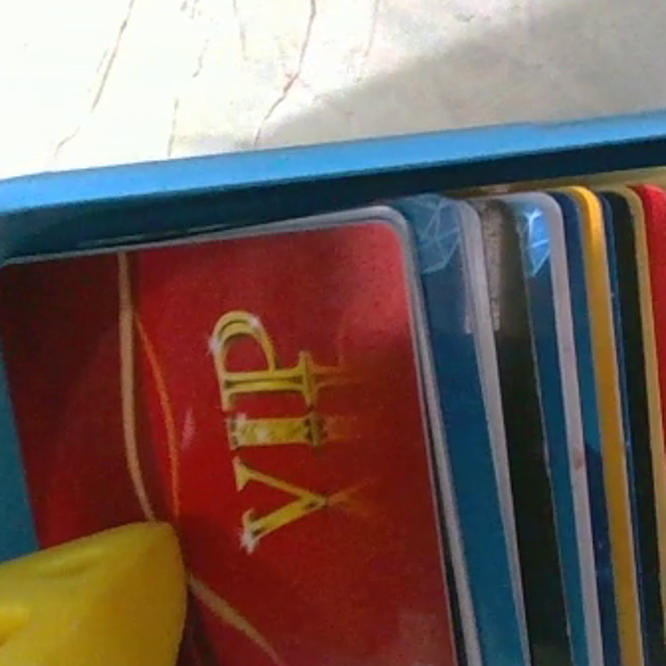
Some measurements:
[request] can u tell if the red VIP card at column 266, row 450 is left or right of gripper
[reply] Left
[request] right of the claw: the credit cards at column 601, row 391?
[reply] Yes
